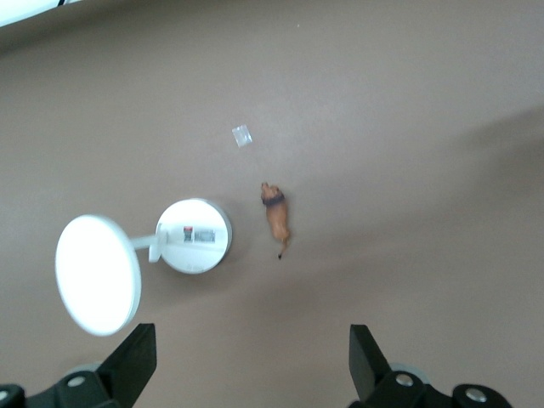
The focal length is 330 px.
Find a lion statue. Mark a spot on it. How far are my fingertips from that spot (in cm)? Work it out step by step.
Where the fingertips would meet: pixel (254, 332), depth ≈ 16.4 cm
Lion statue: pixel (277, 218), depth ≈ 50.5 cm
Ahead = object depth − fingertip depth = 50.5 − 16.4 = 34.1 cm
Right of the fingertips ≈ 1.5 cm
Down from the fingertips ≈ -4.6 cm
Total distance = √(ahead² + right² + down²) = √(34.1² + 1.5² + (-4.6)²) = 34.4 cm
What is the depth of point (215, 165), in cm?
54.4
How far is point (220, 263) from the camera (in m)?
0.56
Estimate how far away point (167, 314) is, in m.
0.57
